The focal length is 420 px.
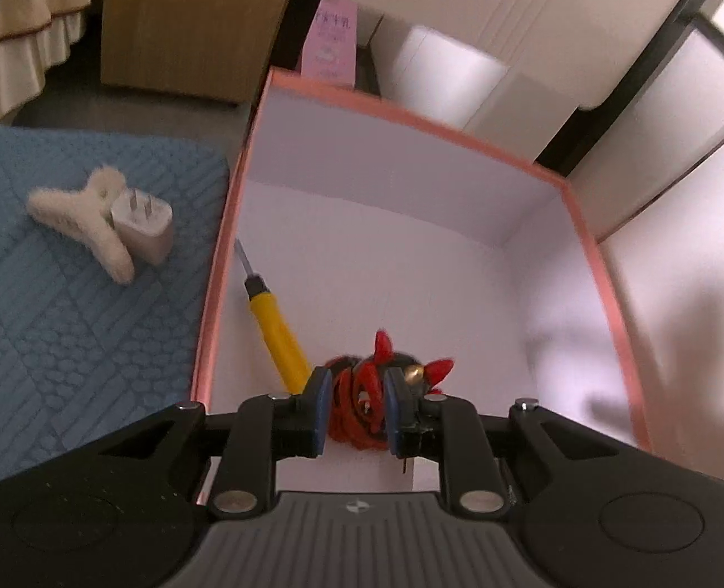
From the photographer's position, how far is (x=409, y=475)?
0.288 meters

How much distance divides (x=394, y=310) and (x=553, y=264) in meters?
0.180

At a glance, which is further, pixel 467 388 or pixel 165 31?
pixel 165 31

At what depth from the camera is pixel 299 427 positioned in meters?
0.097

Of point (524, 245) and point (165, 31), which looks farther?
point (165, 31)

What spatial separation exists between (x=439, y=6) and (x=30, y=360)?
1.354ft

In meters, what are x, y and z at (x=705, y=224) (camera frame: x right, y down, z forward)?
(0.327, -0.063, 0.292)

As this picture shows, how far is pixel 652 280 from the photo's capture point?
1.152 feet

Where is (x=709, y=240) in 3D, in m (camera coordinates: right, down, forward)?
(0.329, -0.047, 0.289)

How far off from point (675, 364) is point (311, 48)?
1102mm

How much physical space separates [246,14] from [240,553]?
3.188ft

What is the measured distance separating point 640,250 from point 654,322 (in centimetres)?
7.6

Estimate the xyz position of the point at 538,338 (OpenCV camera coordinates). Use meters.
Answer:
(0.186, 0.048, 0.412)

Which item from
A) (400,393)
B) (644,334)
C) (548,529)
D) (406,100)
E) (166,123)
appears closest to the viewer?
(548,529)

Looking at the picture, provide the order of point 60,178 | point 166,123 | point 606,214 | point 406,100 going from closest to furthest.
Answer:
point 60,178 < point 606,214 < point 166,123 < point 406,100

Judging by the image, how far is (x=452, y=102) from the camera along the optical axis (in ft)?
2.537

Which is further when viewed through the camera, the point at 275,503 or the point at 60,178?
the point at 60,178

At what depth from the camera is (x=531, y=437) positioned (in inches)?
3.11

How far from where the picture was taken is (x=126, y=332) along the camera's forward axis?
0.267 metres

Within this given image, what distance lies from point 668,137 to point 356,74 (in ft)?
3.430

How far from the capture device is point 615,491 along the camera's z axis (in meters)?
0.056

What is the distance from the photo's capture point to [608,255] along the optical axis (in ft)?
1.324

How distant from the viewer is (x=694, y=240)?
0.305m
